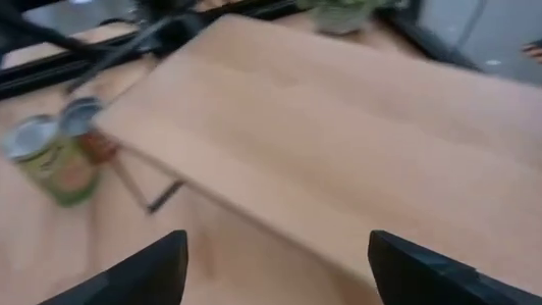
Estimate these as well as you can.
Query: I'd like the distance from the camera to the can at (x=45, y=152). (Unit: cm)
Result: 35.7 centimeters
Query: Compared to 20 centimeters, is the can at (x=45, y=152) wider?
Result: no
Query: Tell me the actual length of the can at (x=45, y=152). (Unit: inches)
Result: 4.4 inches
